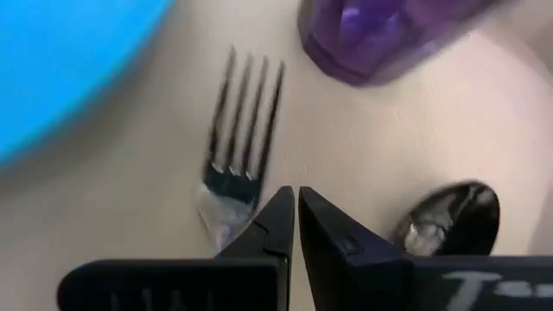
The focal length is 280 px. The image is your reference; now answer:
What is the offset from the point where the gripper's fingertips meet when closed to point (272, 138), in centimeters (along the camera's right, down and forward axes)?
(-1.1, -2.5, 1.0)

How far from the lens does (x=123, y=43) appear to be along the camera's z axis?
0.087 meters

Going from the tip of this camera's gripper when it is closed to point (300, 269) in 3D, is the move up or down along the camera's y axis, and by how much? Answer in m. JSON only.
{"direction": "down", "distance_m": 0.027}

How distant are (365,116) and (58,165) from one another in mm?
126

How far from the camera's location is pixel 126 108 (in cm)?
11.2

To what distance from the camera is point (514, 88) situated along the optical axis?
0.145 metres

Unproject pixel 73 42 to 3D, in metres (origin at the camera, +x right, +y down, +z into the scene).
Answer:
(-0.078, -0.044, 0.109)

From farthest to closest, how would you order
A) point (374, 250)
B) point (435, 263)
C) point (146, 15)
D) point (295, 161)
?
1. point (295, 161)
2. point (146, 15)
3. point (374, 250)
4. point (435, 263)

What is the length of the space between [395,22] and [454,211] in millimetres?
72

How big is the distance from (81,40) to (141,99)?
0.103 feet

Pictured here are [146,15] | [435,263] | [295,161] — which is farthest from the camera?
[295,161]

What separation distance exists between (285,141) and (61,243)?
3.60 inches

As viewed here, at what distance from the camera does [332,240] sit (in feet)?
0.216

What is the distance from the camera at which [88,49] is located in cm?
10.8

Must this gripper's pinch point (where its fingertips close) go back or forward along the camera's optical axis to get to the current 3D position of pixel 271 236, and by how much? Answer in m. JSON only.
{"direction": "back", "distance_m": 0.042}

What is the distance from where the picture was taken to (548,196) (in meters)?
0.135

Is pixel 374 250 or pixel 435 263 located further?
pixel 374 250

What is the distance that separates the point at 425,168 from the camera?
0.128 m

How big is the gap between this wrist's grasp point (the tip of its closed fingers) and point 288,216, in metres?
0.032

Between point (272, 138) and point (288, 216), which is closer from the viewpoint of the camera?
point (288, 216)

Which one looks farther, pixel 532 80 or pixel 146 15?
pixel 532 80

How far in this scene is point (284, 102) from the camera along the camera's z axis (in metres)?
0.124

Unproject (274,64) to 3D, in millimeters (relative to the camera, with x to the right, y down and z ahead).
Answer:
(0, -41, 126)

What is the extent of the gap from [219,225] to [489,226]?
102mm

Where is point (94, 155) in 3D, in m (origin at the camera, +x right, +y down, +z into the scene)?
(-0.069, 0.000, 0.107)

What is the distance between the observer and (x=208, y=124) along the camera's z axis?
0.382 feet
